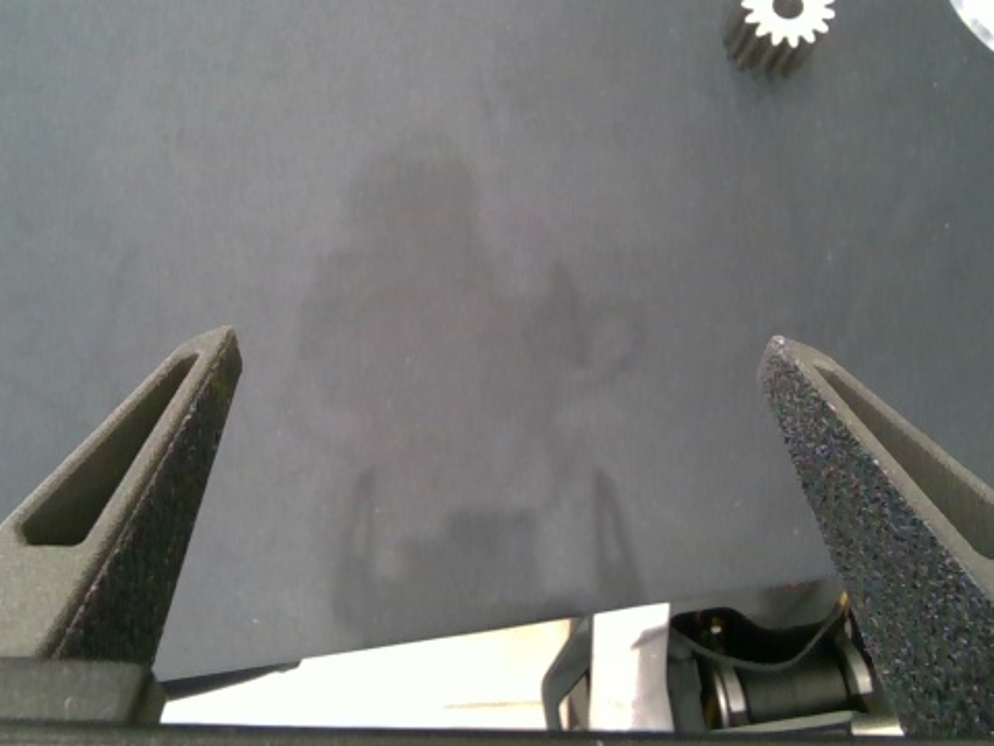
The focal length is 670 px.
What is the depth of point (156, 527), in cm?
8.8
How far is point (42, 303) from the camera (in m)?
0.330
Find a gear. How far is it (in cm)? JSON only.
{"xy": [773, 40], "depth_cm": 31.5}
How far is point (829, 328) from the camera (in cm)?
31.6
